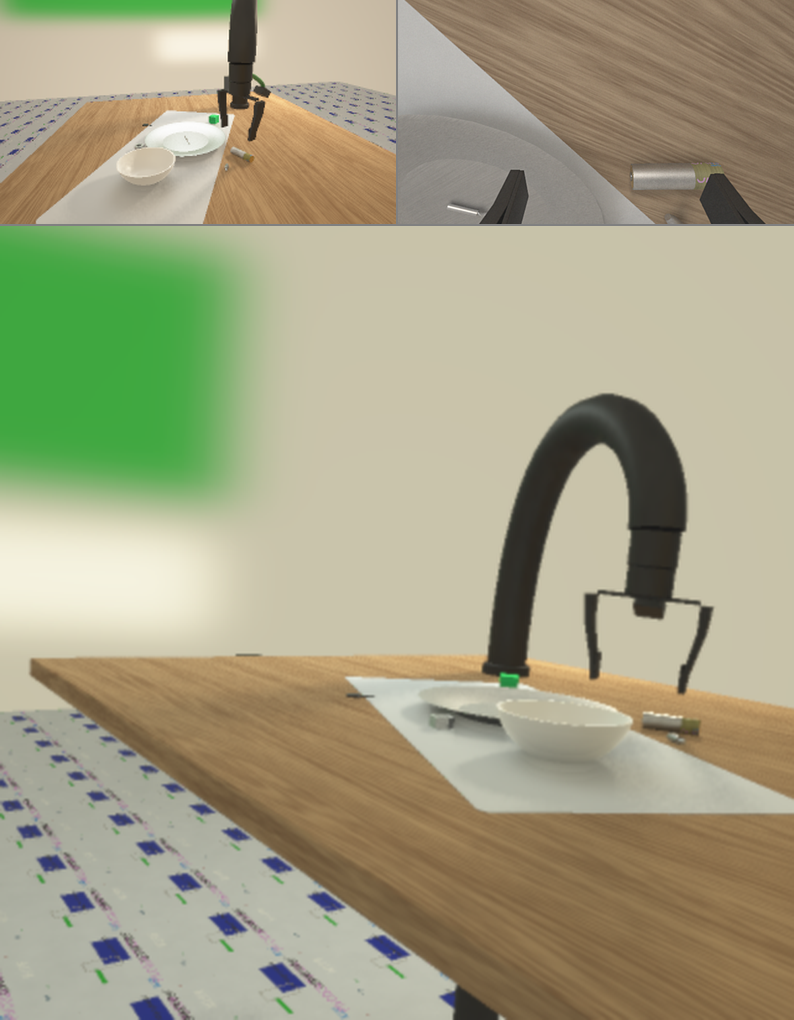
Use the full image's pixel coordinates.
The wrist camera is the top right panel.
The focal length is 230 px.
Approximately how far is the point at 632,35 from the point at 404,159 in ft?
0.694

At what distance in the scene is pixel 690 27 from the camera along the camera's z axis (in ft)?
0.454

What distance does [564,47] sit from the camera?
0.144 meters

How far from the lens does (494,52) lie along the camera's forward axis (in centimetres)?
14.6

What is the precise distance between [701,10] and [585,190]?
153 millimetres

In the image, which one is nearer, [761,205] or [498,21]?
[498,21]

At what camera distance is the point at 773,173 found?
202 millimetres

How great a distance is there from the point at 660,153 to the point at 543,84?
11.1 centimetres

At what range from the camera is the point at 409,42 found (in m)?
0.142

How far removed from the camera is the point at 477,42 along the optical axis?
0.467 ft

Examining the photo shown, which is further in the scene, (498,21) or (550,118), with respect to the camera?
(550,118)

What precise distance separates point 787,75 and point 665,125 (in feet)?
0.273

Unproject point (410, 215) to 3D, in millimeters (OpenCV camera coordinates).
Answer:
(-199, 111, 235)

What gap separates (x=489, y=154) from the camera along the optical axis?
18.0 cm

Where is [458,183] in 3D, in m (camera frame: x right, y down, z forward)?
(-0.130, 0.067, 0.207)

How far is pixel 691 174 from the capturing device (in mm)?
181
